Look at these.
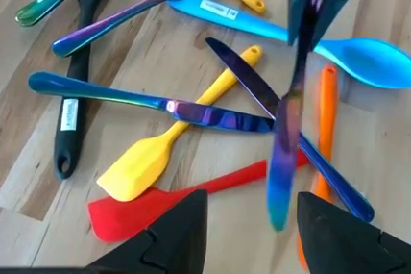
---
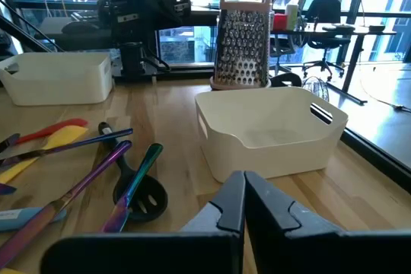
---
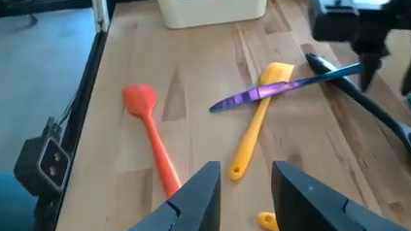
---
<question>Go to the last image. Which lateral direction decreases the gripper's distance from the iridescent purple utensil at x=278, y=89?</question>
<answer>Right.</answer>
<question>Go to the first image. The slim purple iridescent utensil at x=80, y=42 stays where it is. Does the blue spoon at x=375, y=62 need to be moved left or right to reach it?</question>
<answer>Left.</answer>
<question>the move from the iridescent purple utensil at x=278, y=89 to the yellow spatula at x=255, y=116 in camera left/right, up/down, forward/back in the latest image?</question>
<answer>32 millimetres left / 34 millimetres down / 23 millimetres back.</answer>
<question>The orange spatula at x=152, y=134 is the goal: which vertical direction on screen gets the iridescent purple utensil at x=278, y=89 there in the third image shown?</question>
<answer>Down.</answer>
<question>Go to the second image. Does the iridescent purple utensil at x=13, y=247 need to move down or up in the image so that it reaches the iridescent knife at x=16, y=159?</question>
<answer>Up.</answer>
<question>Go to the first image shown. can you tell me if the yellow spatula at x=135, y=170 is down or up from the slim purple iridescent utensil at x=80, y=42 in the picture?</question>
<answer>Down.</answer>
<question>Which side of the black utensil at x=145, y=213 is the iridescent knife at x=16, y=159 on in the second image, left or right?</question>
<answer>Left.</answer>
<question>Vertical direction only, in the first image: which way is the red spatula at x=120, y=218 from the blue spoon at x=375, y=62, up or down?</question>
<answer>Down.</answer>
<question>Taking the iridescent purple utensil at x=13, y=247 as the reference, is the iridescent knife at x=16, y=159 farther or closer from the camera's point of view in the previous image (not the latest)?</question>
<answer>Farther.</answer>
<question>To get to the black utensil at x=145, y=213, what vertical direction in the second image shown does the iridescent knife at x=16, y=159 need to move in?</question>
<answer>Down.</answer>
